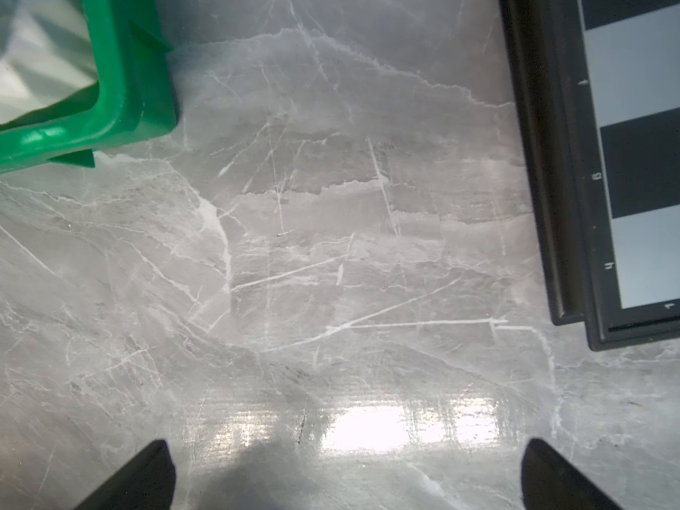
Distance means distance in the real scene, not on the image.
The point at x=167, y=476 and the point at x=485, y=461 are 17.7 cm apart.
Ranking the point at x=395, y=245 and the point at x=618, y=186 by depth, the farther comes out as the point at x=395, y=245.
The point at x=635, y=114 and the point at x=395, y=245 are 11.5 cm apart.
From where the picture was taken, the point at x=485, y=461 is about 20.2 cm away.
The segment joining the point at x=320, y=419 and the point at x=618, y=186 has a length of 18.6 cm.
